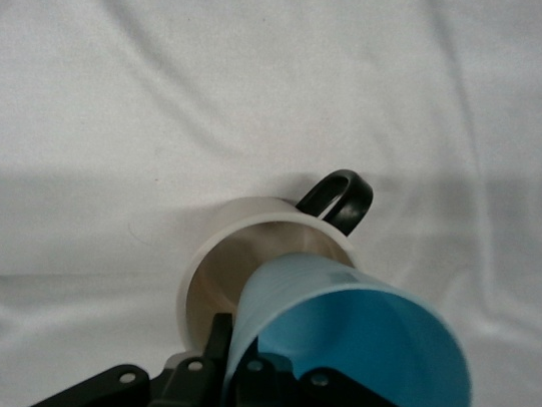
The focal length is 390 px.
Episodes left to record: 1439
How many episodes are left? There are 1439 episodes left to record.
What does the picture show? A black gripper is at a cup with a blue inside, which overlaps a white mug with a black handle on a white cloth.
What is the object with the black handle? A white mug
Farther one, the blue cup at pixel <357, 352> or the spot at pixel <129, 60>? The spot at pixel <129, 60>
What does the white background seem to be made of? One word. Fabric
